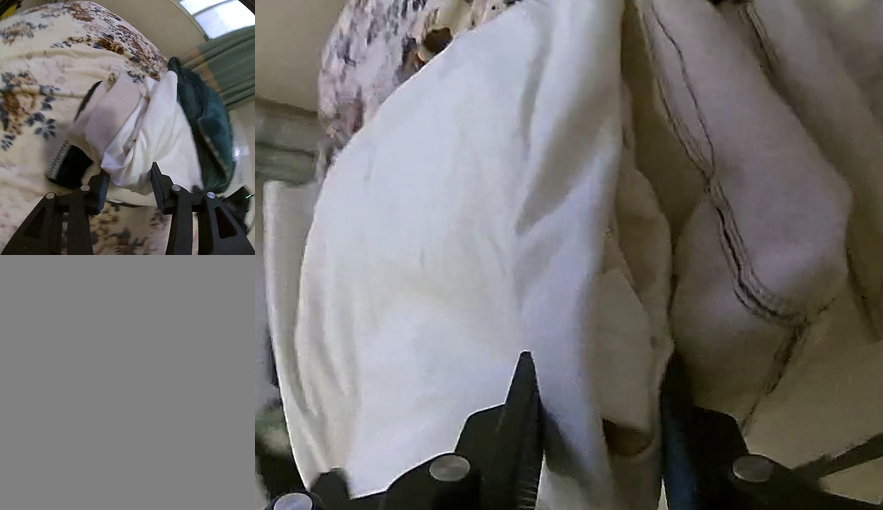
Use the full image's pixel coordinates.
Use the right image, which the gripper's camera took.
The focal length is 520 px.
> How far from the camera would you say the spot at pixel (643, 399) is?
Somewhere near 0.096 m.
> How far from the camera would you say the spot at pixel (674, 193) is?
Somewhere near 0.113 m.
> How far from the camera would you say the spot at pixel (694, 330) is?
Somewhere near 0.104 m.
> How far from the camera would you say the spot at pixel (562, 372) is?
Somewhere near 0.098 m.
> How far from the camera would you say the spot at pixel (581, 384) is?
Somewhere near 0.094 m.
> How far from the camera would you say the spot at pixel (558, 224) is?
Somewhere near 0.106 m.
